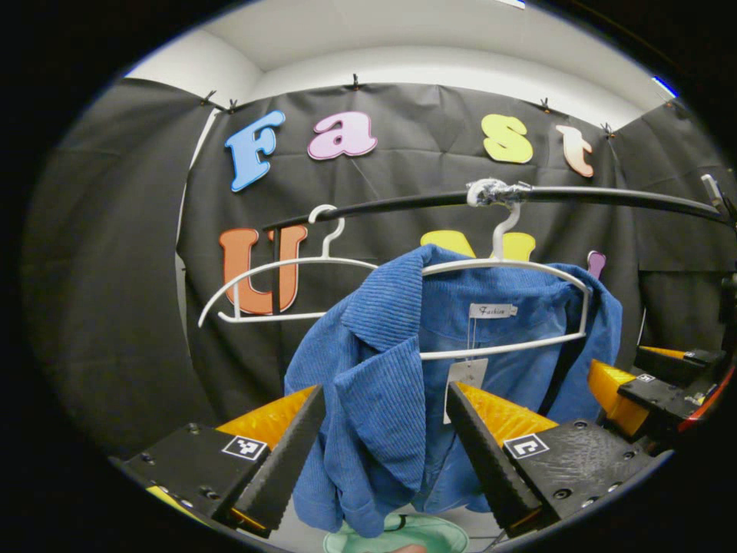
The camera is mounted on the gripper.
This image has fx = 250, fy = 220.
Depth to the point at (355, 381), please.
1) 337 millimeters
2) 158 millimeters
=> 2)
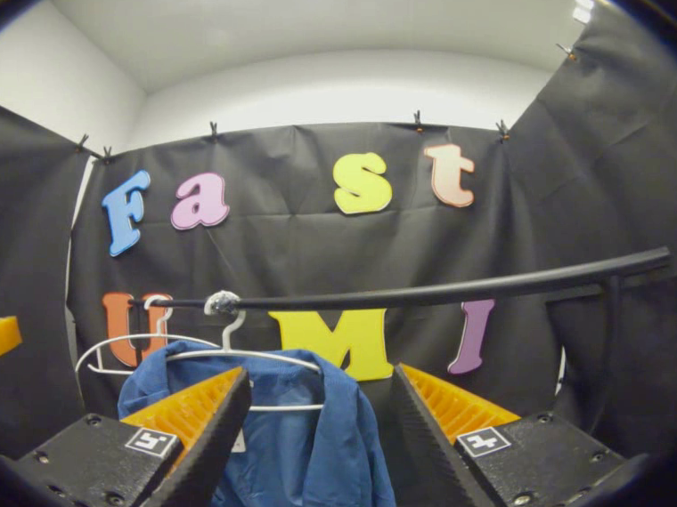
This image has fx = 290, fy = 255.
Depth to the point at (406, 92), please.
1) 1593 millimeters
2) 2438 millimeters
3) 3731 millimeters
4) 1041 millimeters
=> 1)
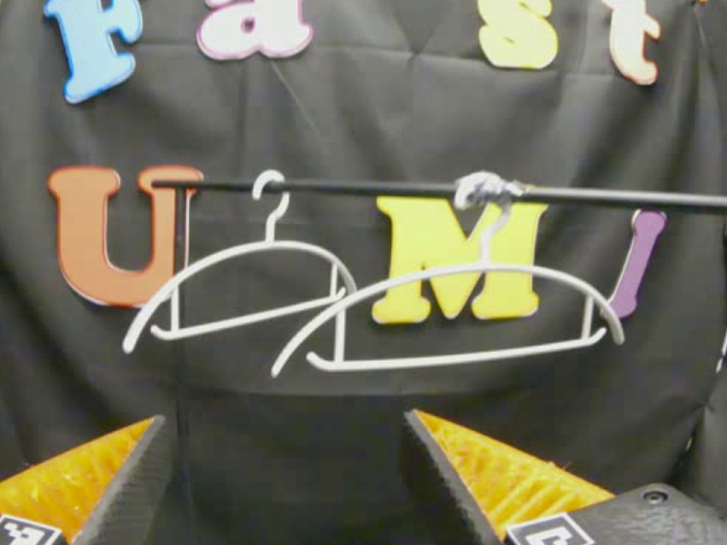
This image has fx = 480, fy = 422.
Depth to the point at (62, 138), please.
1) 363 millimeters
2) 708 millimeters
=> 2)
